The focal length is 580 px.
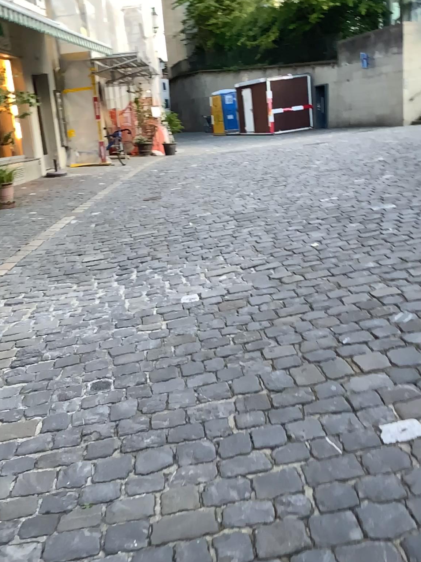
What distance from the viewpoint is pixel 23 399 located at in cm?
278

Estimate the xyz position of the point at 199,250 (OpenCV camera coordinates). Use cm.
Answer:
(-9, -25, 494)

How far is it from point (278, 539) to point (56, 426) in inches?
45.9

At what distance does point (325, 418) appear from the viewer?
2269mm

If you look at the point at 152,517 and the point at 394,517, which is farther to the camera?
the point at 152,517

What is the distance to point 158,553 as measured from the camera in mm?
1730

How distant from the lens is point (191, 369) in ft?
9.27

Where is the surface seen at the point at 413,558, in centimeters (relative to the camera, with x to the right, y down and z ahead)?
(55, 75, 159)

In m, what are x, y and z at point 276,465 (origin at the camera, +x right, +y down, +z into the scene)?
(0.23, 0.64, 2.05)

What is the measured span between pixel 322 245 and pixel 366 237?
35cm

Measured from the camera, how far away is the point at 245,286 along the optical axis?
12.7ft

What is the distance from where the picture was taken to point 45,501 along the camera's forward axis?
6.69 ft

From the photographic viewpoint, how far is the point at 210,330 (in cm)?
324

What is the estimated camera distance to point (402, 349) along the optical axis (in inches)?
106

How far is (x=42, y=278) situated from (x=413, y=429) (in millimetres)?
3475

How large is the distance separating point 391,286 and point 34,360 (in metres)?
2.09

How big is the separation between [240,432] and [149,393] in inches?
21.8

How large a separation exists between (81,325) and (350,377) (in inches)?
70.0

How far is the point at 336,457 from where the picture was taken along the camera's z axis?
2.04 metres
